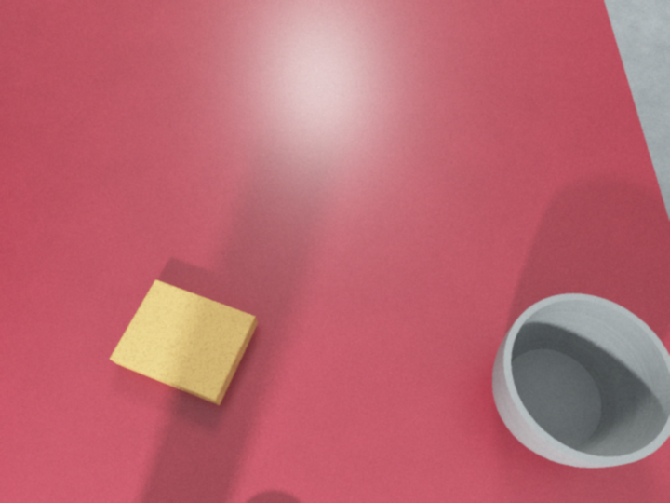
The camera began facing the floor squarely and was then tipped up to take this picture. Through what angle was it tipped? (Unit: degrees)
27
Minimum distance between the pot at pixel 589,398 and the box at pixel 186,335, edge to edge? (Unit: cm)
17.7
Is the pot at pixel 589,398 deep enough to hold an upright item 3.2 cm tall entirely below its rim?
Yes
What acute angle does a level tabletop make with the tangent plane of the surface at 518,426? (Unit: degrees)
87
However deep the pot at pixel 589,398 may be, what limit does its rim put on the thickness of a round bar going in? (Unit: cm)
9.7
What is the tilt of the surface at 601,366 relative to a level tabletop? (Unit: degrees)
70
